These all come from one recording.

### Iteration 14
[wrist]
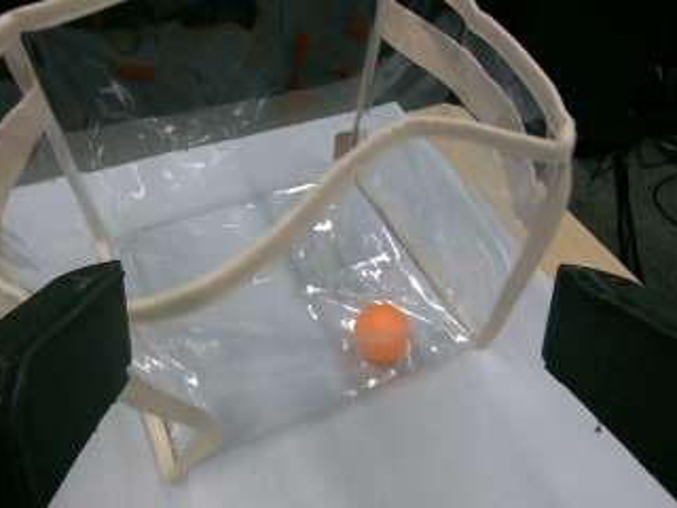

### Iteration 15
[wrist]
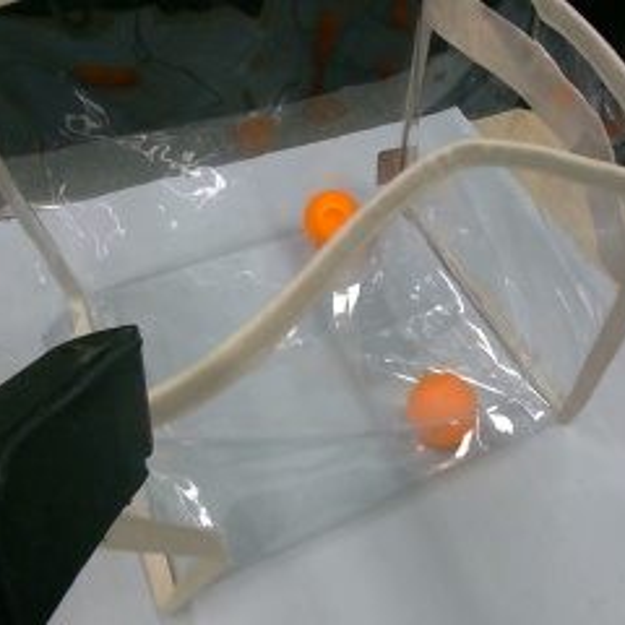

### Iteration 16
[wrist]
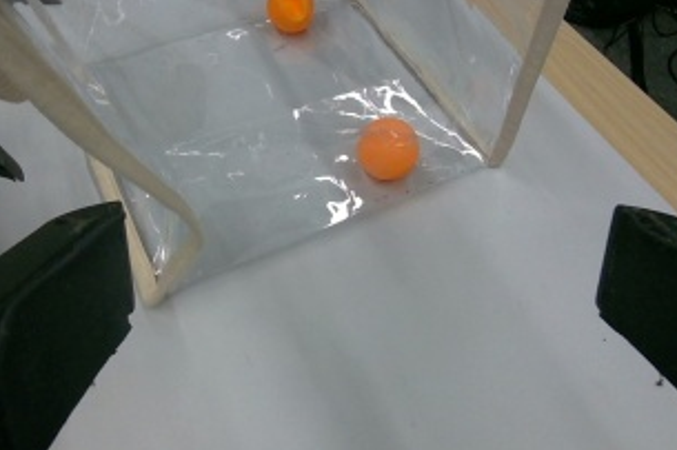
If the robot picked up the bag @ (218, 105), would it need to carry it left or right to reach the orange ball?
right
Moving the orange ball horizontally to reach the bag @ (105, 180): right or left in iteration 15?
left
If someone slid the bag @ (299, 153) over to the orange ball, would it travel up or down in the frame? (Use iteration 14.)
down
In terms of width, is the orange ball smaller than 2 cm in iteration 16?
no
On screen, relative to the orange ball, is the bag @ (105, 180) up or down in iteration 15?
up
